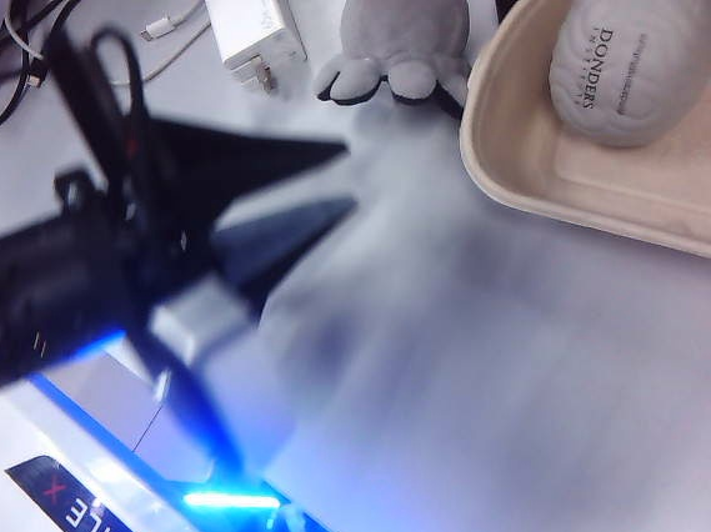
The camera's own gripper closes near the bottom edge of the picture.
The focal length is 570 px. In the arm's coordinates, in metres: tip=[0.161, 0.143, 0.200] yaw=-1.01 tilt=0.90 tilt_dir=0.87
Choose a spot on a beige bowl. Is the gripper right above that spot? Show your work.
Beige bowl: at (649, 192)
Spot straight below the gripper: (448, 489)
Error right in the image ≈ 0.095 m
Error up in the image ≈ 0.128 m
Image right, in the arm's axes = (cos(yaw), sin(yaw)) = (cos(-1.01), sin(-1.01)) = (0.532, -0.847)
Image up, in the arm's axes = (-sin(yaw), cos(yaw)) = (0.847, 0.532)
Move = error right · image right + error up · image up = 0.095 · (0.532, -0.847) + 0.128 · (0.847, 0.532) = (0.159, -0.012) m
Target = tip + move = (0.161, 0.143) + (0.159, -0.012) = (0.320, 0.131) m
Length of the move = √(0.159² + (-0.012)²) = 0.159 m
Lined up (within 0.02 m)? 0.159 ≥ 0.02, so no
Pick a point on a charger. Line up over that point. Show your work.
Charger: at (256, 34)
Spot straight below the gripper: (448, 489)
Error right in the image ≈ -0.089 m
Error up in the image ≈ 0.244 m
Image right, in the arm's axes = (cos(yaw), sin(yaw)) = (cos(-1.01), sin(-1.01)) = (0.532, -0.847)
Image up, in the arm's axes = (-sin(yaw), cos(yaw)) = (0.847, 0.532)
Move = error right · image right + error up · image up = -0.089 · (0.532, -0.847) + 0.244 · (0.847, 0.532) = (0.159, 0.205) m
Target = tip + move = (0.161, 0.143) + (0.159, 0.205) = (0.320, 0.348) m
Length of the move = √(0.159² + 0.205²) = 0.259 m
Lined up to begin with (within 0.02 m)? 0.259 ≥ 0.02, so no
